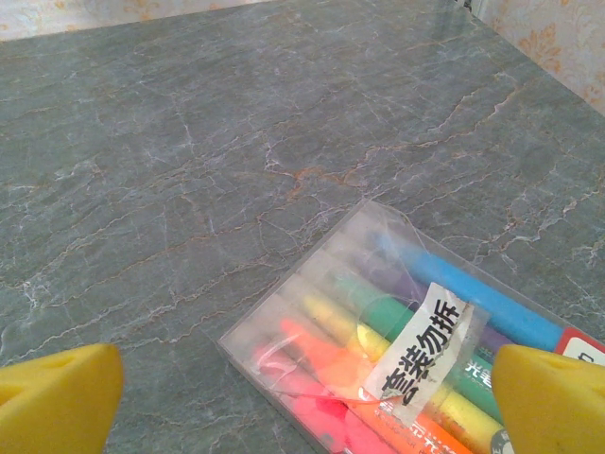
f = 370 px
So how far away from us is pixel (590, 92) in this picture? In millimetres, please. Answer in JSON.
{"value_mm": 305}
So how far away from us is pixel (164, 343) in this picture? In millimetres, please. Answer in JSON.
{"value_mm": 160}
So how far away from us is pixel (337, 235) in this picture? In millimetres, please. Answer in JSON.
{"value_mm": 169}
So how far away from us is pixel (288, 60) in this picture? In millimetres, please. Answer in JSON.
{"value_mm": 307}
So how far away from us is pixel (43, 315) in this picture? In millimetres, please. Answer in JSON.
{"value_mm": 171}
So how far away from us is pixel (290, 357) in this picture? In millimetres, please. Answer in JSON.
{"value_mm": 140}
